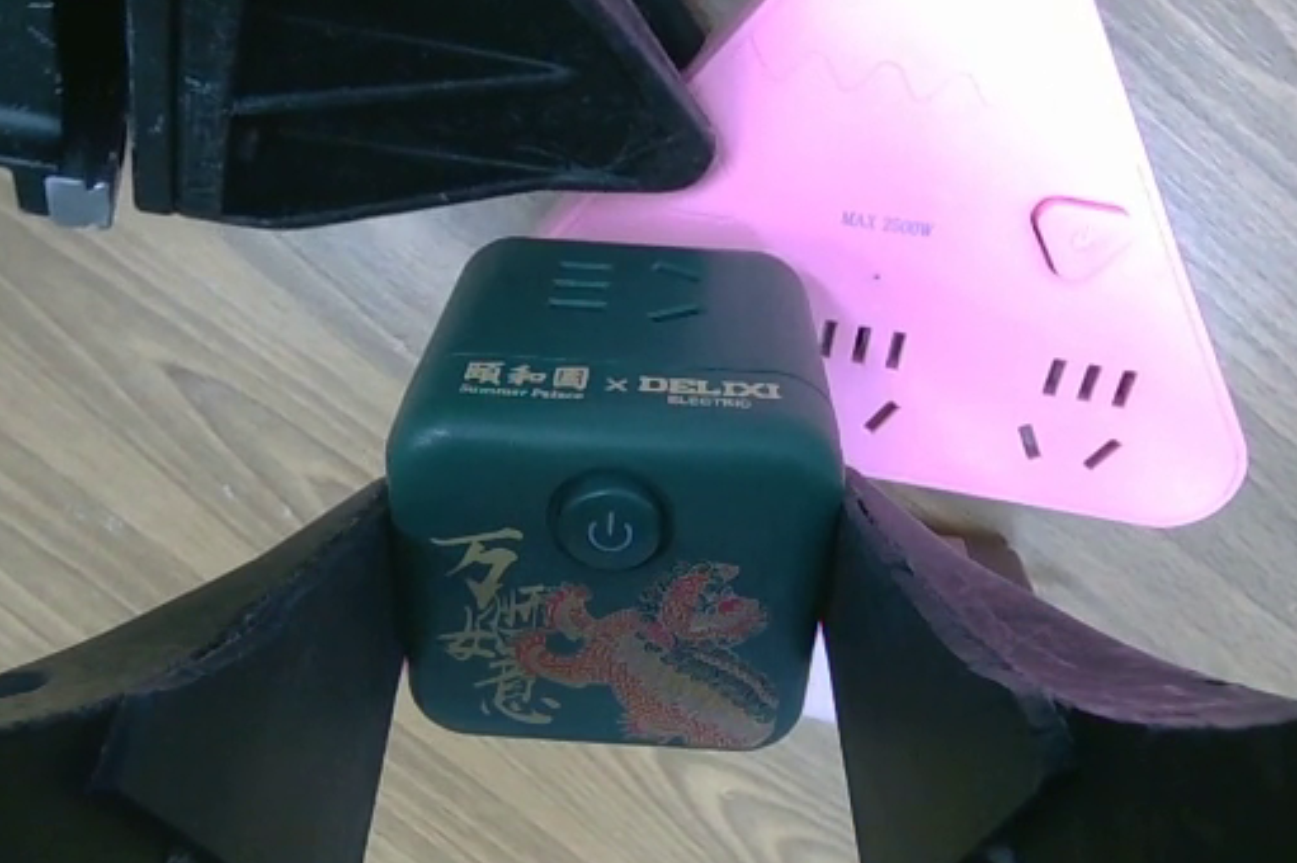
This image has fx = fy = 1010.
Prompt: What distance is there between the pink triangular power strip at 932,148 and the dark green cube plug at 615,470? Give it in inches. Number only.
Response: 3

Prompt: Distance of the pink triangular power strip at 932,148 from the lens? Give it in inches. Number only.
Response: 7

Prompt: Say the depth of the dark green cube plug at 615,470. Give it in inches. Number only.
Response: 5

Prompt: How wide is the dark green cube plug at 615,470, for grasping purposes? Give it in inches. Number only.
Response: 2

